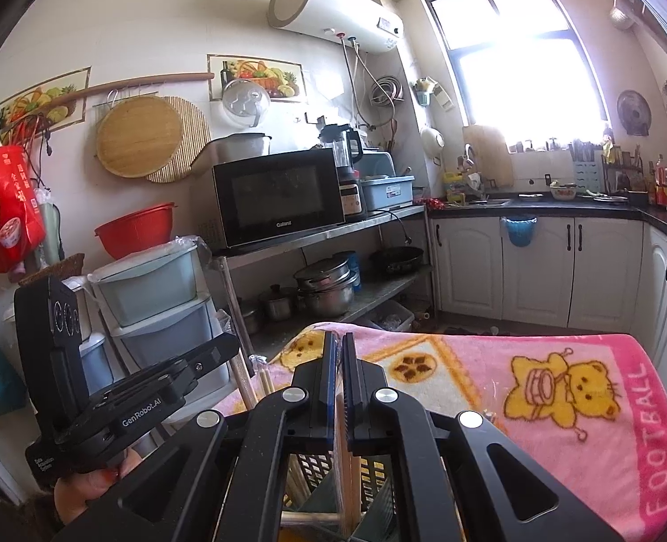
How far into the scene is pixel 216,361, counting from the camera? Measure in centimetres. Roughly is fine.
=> 17
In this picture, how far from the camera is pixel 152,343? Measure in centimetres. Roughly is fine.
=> 64
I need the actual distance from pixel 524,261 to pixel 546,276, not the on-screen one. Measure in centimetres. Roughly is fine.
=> 15
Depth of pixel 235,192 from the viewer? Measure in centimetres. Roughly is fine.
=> 75
